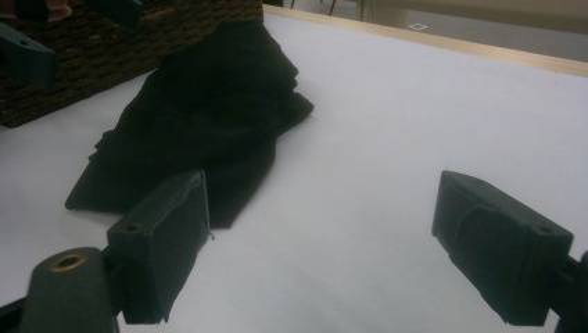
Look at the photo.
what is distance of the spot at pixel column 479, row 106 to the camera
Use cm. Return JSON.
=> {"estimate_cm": 29.2}
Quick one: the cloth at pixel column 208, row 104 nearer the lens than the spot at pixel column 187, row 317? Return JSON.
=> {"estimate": false}
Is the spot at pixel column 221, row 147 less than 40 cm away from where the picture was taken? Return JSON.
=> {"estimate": true}
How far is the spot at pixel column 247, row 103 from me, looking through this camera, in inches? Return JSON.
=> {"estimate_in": 9.3}
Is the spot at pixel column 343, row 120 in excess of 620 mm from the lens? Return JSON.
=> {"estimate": false}
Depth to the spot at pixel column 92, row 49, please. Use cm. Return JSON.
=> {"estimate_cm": 33.4}
